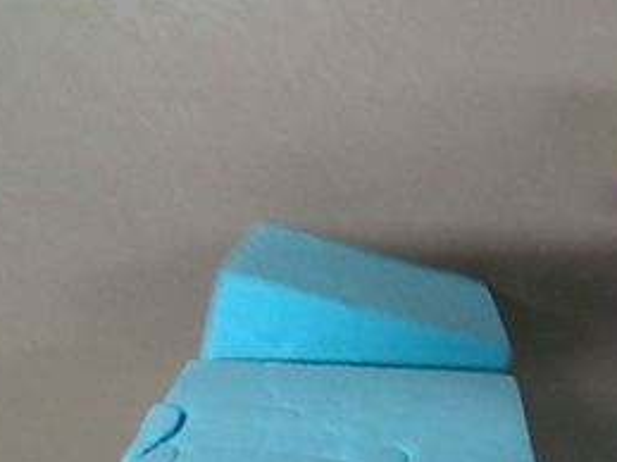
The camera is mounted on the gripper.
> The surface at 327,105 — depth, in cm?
about 22.4 centimeters
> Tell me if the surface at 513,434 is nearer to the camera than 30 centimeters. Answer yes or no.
yes
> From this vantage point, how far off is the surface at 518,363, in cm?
about 23.1 centimeters
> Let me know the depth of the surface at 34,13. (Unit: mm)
about 226 millimeters
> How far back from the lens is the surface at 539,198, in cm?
about 22.3 centimeters
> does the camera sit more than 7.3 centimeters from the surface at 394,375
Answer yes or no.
yes
